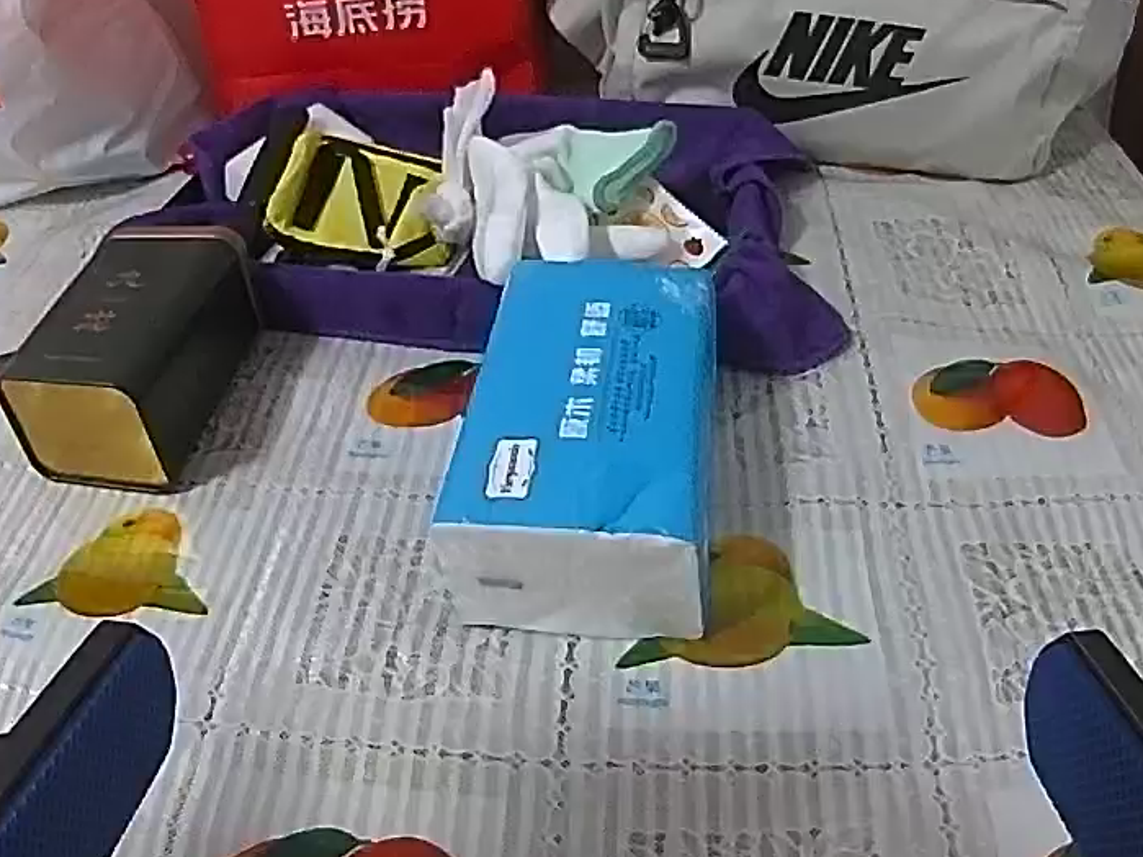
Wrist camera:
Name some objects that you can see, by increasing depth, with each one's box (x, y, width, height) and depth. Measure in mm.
1. blue tissue pack: [430, 260, 286, 379]; 325 mm
2. purple cloth bin: [139, 90, 710, 283]; 571 mm

